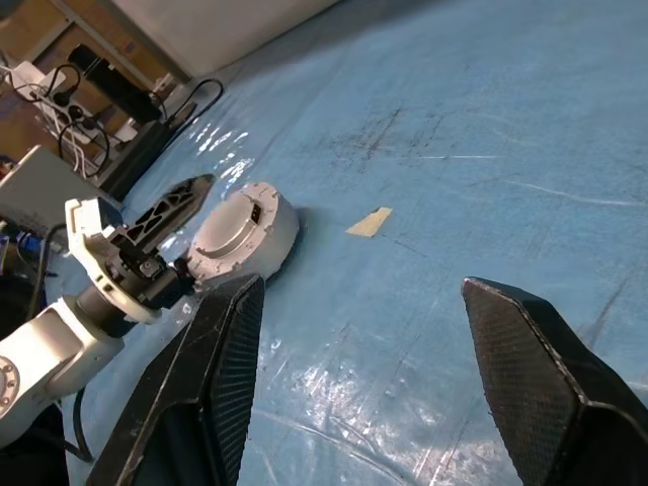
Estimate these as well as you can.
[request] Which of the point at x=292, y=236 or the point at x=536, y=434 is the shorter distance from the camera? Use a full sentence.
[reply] Between the point at x=292, y=236 and the point at x=536, y=434, the one that comes first in depth is the point at x=536, y=434.
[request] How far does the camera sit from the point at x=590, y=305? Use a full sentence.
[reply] The point at x=590, y=305 appears at a camera distance of 15.7 centimetres.
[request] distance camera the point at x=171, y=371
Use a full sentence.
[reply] Looking through the camera, the point at x=171, y=371 is about 6.6 centimetres away.
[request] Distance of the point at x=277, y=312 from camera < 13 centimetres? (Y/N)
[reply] N
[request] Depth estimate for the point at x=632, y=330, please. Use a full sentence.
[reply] The camera is separated from the point at x=632, y=330 by 14.3 centimetres.
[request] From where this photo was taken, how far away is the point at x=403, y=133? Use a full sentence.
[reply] From the viewpoint of this photo, the point at x=403, y=133 is 31.9 centimetres away.
